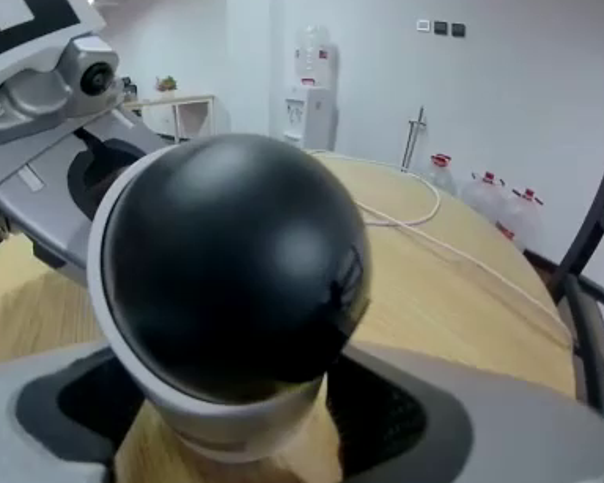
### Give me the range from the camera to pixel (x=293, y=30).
5.0 ft

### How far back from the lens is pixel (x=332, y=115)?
5.8 ft

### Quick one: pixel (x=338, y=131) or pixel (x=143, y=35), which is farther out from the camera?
Pixel (x=143, y=35)

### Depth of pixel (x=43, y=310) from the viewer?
0.3 ft

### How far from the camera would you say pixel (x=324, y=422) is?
0.3 ft

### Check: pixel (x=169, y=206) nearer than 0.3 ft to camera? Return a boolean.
True

